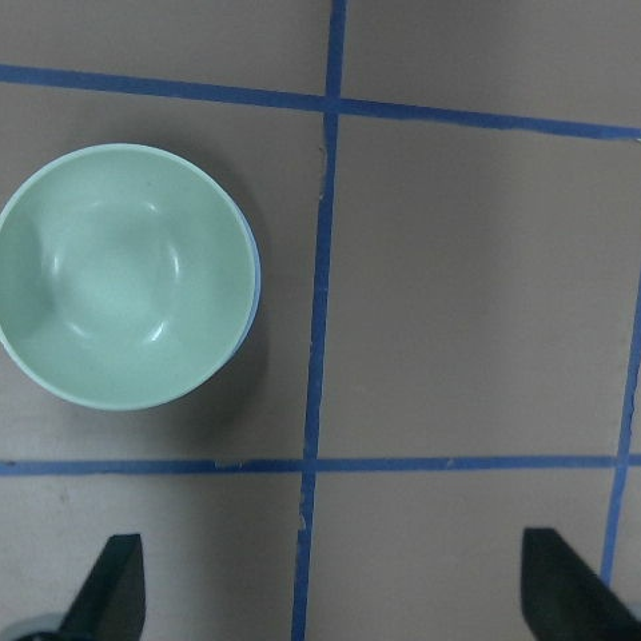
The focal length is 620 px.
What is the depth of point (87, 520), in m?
0.402
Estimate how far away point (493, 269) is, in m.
0.427
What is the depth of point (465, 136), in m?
0.410
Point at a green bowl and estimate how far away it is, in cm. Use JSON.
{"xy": [123, 273], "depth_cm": 37.2}
